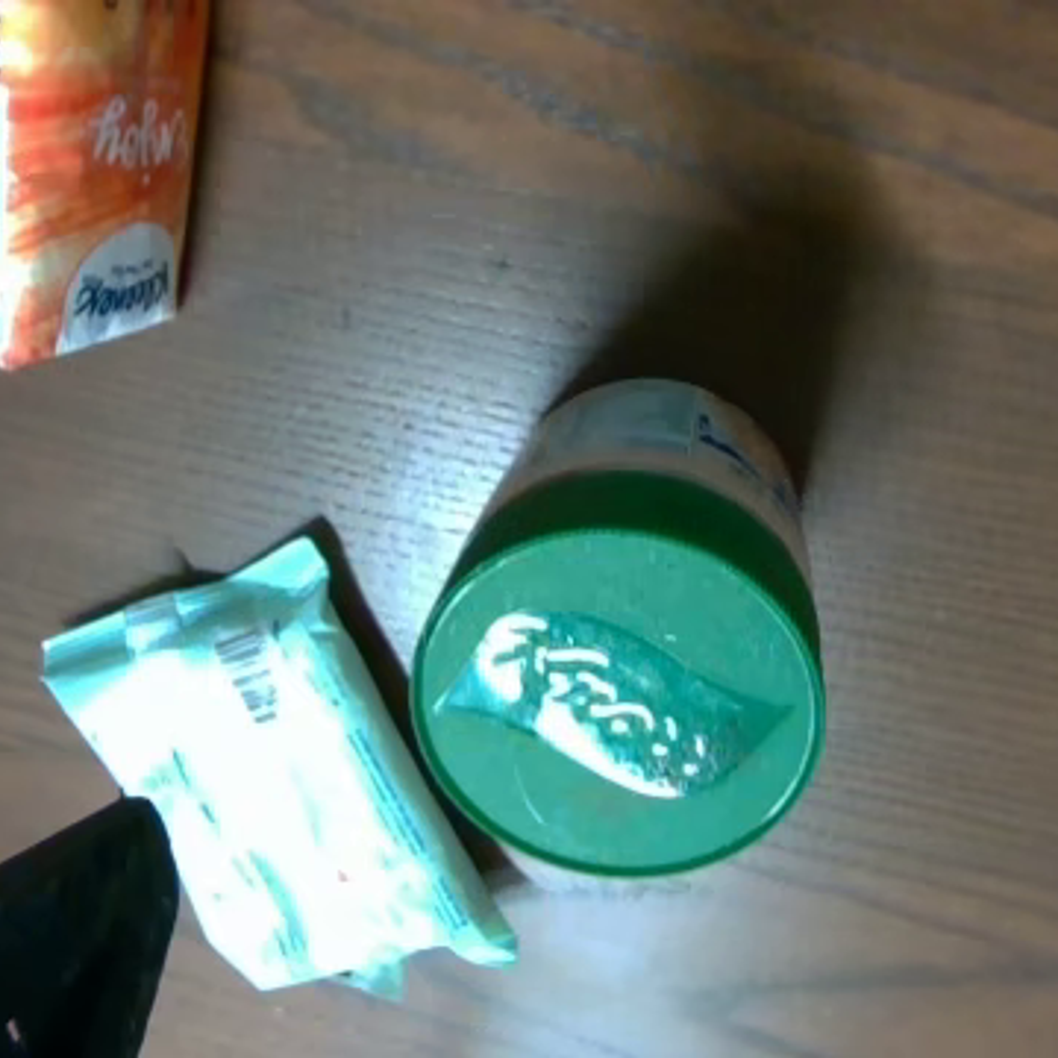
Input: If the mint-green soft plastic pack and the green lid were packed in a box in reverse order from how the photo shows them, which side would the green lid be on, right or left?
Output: left
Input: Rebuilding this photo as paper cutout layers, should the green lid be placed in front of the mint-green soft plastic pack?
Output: yes
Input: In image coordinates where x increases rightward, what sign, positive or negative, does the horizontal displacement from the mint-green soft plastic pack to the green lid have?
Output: positive
